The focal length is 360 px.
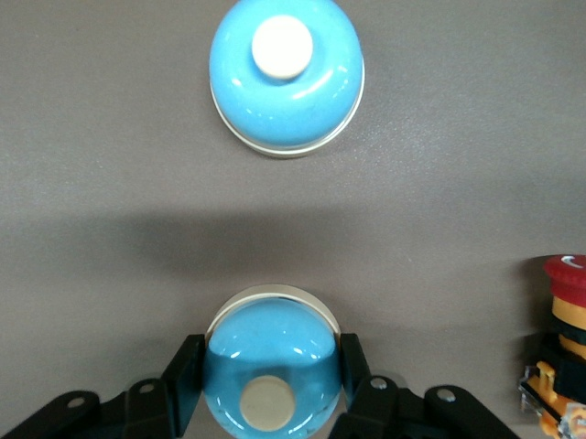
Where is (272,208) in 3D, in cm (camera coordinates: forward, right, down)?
(15.7, -1.0, -0.5)

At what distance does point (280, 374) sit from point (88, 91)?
144mm

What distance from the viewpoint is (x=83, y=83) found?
154 mm

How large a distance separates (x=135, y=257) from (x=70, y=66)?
0.089 metres

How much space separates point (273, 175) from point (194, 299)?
6.7 cm

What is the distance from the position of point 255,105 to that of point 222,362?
0.095 metres

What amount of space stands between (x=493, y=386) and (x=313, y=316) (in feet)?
0.308

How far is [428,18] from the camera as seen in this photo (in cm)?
14.9

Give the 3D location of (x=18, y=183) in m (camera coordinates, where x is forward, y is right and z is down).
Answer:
(0.158, -0.125, -0.017)

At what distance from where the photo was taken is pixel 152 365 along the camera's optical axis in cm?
16.4

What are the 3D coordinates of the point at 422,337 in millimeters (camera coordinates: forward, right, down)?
(161, 58, 53)

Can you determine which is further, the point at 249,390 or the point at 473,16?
the point at 473,16

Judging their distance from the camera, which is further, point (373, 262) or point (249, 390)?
point (373, 262)

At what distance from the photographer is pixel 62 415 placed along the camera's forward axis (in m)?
0.098

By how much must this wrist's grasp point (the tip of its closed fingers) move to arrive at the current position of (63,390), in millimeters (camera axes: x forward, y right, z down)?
(3, -99, 21)

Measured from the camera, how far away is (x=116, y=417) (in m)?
0.106

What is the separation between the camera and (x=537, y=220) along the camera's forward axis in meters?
0.155

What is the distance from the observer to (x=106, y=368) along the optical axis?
16.5 cm

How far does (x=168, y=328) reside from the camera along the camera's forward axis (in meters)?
0.163

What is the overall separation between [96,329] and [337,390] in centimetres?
11.3

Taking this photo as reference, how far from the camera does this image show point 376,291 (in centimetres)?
15.9

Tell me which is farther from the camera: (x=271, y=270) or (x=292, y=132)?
(x=271, y=270)

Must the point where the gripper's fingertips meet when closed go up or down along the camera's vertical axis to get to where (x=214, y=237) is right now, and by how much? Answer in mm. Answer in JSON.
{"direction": "up", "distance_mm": 52}

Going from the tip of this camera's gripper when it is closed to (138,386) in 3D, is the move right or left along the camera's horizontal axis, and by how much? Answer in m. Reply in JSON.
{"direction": "left", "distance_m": 0.039}

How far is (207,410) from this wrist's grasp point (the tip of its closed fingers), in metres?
0.043
